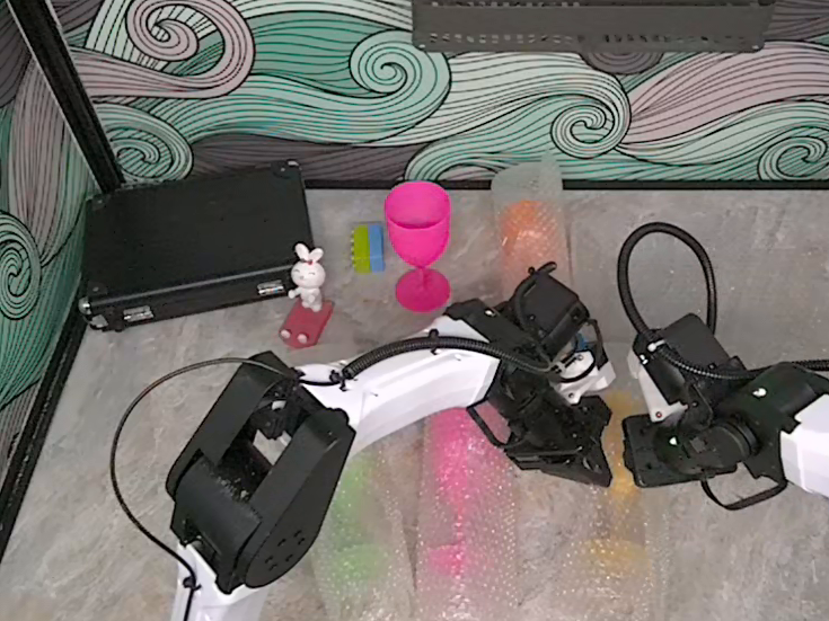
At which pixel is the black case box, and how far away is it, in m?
(238, 234), 1.160 m
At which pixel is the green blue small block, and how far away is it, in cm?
(366, 245), 116.4 cm
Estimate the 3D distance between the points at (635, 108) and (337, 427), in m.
0.805
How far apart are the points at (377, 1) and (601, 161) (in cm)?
41.5
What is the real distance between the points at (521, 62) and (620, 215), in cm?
27.4
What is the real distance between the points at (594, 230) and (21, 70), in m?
0.786
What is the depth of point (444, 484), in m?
0.856
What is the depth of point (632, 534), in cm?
80.4
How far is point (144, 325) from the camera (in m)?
1.062
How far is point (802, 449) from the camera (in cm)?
56.8
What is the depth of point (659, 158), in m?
1.241
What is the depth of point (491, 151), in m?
1.223
